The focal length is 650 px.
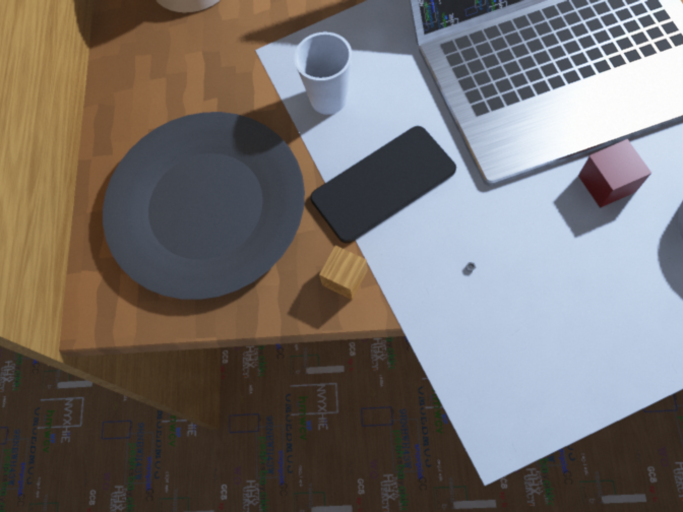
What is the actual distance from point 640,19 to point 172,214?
60.7cm

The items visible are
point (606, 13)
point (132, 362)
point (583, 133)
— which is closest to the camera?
point (583, 133)

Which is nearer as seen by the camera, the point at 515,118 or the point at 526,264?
the point at 526,264

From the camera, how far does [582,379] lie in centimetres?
66.6

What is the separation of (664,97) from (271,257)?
0.483 meters

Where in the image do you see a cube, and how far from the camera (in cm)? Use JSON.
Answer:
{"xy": [614, 173], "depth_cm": 69.3}

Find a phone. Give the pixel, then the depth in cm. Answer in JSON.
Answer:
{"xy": [382, 184], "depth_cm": 74.7}

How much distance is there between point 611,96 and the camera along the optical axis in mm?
764

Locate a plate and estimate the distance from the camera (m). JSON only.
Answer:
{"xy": [203, 205], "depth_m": 0.758}

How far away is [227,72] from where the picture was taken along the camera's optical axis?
32.59 inches

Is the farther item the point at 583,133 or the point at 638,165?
the point at 583,133

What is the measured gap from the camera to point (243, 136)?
779mm

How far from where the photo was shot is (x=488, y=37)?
803mm

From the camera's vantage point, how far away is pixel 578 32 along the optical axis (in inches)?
31.36

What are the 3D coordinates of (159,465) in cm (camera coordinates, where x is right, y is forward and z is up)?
(-39.8, 139.2, -45.8)

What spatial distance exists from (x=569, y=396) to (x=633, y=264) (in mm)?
161

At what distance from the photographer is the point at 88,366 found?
2.574ft

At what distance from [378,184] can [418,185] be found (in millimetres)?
45

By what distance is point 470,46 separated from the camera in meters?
0.801

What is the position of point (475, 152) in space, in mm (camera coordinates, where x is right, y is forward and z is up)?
(152, 750, 118)

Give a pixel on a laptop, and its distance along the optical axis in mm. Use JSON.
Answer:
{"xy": [564, 74], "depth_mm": 777}
